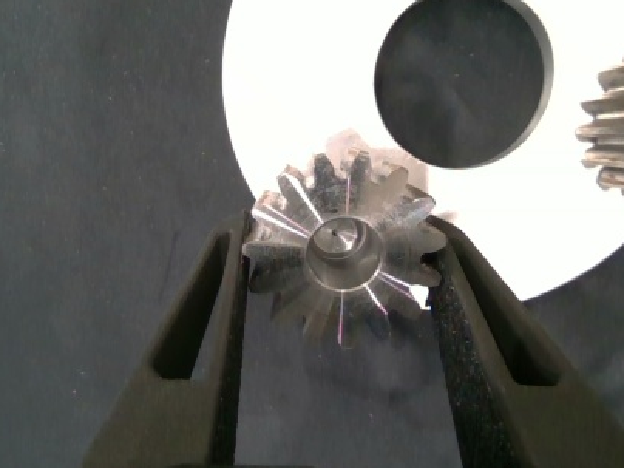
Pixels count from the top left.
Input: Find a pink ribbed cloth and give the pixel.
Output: This photo doesn't show any pink ribbed cloth.
Input: Could you estimate how far pixel column 93, row 311 is from the camera? Answer in a sentence.
Output: In camera coordinates, pixel column 93, row 311 has a depth of 6.7 in.
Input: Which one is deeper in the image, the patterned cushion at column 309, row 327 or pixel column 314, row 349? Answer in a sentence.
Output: This image doesn't seem to have a patterned cushion in it.
Input: Nearer to camera: pixel column 346, row 74, or the smaller gear at column 339, row 254? Answer in a sentence.
Output: Checking pixel column 346, row 74 against the smaller gear at column 339, row 254, the one with less depth is the smaller gear at column 339, row 254.
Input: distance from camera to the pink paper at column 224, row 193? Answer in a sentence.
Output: I can't answer that: there isn't a pink paper in the photo.
Input: depth of pixel column 286, row 5
Answer in a sentence.
Output: The camera's distance to pixel column 286, row 5 comes out to 5.6 in.
